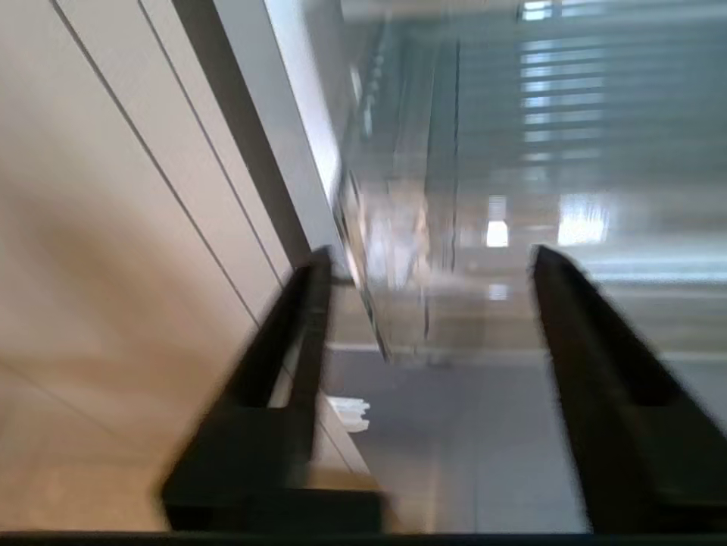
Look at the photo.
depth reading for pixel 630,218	0.366 meters
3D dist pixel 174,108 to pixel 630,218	0.337 meters
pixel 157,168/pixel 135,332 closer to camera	pixel 157,168
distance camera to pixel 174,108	0.336 meters
